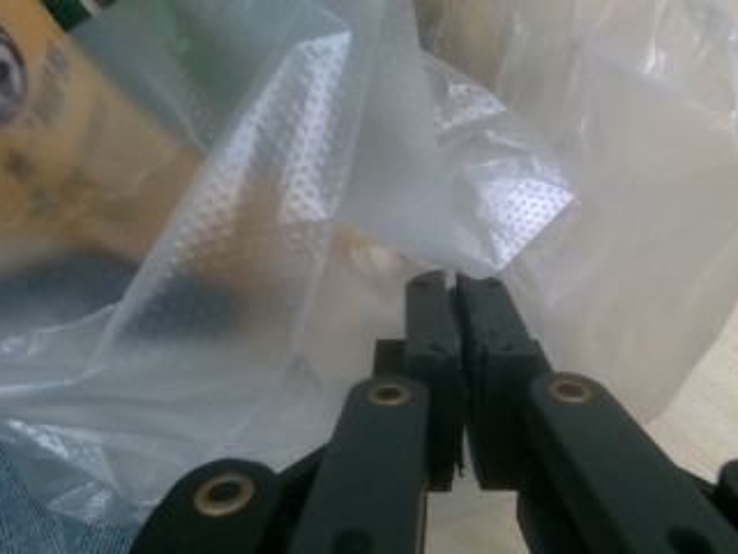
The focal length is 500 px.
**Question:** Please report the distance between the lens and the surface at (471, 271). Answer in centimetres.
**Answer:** about 11.2 cm

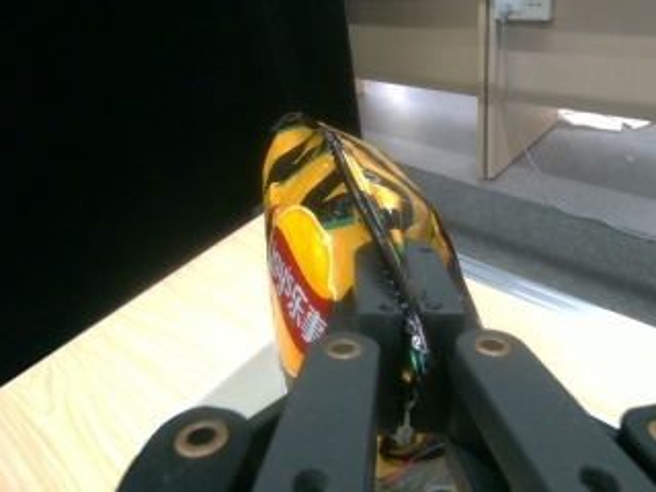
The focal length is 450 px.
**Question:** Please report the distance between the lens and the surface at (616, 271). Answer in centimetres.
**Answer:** about 123.0 cm

